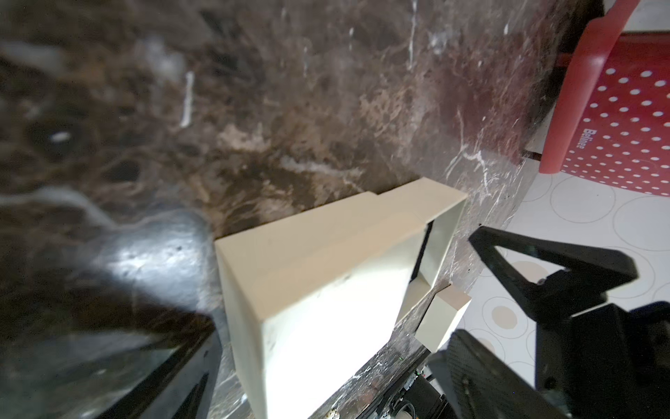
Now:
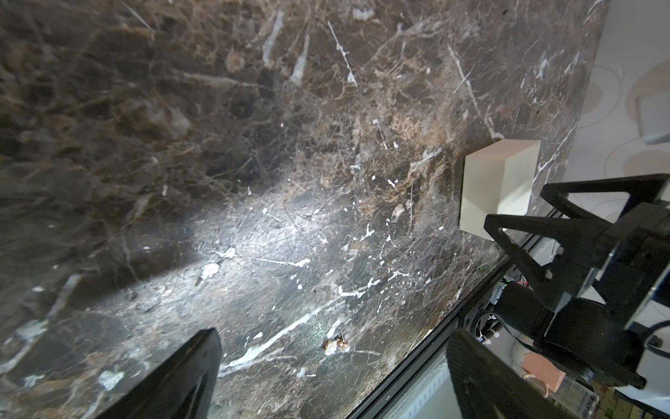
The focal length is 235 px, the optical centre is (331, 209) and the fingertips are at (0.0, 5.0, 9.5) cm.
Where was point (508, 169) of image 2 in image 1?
[457, 315]
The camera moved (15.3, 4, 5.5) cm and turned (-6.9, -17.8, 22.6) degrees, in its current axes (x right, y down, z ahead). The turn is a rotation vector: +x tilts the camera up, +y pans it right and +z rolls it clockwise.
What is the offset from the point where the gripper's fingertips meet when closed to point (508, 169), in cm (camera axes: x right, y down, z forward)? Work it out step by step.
In image 1: (457, 315)
Lens distortion: small
Corrected for the turn = (457, 315) rotated by (6.9, 17.8, -22.6) degrees = (602, 223)
Parallax in x = 602 - 508 = 94 px
Pixels from centre = 602 - 331 = 271 px
Depth = (focal length · move right - pixels from centre · move ahead) / parallax = (235 · 15.3 - 271 · 5.5) / 94 = (3595.5 - 1490.5) / 94 = 2105 / 94 = 22.4 cm
Right of the camera ≈ 17.0 cm
Down from the camera ≈ -3.6 cm
From the fingertips = (right, down, depth) - fingertips = (17.0, -3.6, 22.4) - (0.0, 5.0, 9.5) = (17.0, -8.6, 12.9) cm
If I closed now, would that point be between the fingertips? no
